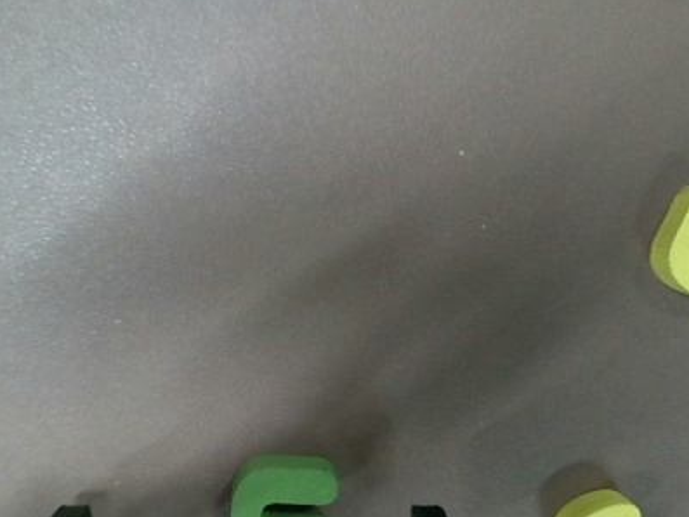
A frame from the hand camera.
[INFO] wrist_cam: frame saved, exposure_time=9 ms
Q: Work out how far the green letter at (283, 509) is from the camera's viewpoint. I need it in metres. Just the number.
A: 0.157
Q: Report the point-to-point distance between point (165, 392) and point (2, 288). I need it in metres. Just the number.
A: 0.043
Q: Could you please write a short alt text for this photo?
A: A plain grey surface with a green piece at the bottom and two yellow pieces partly in view towards the right.
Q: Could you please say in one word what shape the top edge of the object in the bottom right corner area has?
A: Curved
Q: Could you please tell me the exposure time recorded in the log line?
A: 9 ms
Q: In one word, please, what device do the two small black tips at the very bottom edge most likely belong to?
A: Gripper
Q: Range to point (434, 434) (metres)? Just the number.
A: 0.161
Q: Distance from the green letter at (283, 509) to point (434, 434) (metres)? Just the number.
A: 0.040
